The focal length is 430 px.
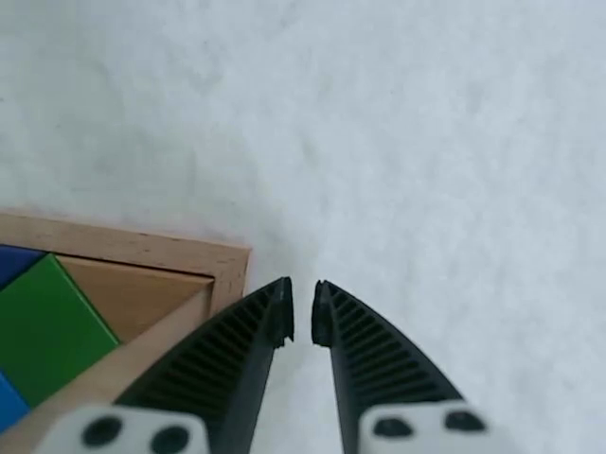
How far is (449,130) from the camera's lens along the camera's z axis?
5.56 inches

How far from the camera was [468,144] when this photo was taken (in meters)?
0.142

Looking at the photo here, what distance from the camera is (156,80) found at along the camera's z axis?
139 millimetres

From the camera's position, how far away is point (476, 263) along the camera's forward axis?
14.5 centimetres

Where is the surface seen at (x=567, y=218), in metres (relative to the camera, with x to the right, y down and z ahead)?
(0.086, -0.003, 0.144)

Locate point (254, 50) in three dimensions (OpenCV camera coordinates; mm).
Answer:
(-19, -57, 138)

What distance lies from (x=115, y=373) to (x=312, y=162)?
0.095 metres

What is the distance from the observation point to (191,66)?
0.455 ft

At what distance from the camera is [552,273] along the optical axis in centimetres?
14.5

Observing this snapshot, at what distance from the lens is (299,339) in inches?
5.77

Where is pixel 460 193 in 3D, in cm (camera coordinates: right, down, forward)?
(5.0, -1.1, 14.3)

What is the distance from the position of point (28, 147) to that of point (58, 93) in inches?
0.79

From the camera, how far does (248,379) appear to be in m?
0.095

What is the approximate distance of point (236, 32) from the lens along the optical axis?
0.138m

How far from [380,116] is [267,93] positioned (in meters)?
0.038

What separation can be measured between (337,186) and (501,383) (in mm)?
88

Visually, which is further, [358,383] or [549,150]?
[549,150]

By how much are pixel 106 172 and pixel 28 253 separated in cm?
3.4

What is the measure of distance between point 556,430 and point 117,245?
16.1 cm

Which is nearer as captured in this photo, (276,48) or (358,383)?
(358,383)
